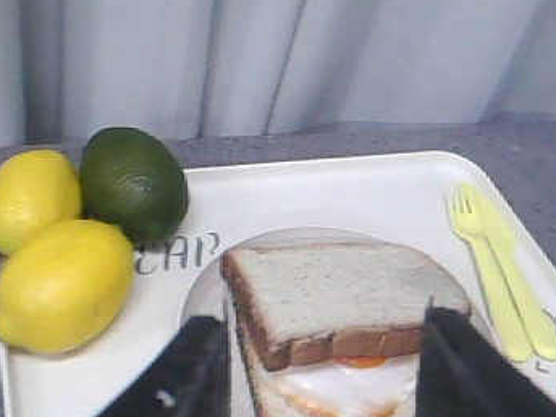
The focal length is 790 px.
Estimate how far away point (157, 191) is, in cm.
49.5
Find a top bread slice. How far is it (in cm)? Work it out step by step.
Position in the image: (314, 303)
Edges: (237, 309), (466, 296)
Size in pixels = √((466 - 237)² + (309 - 296)²) = 229 px
True size ≈ 14.3 cm
Depth = focal length · true size / size in pixels = 790 · 14.3 / 229 = 49.3 cm
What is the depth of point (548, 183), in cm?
67.5
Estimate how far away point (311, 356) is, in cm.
42.7
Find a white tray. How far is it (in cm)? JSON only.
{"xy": [390, 196], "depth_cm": 61.5}
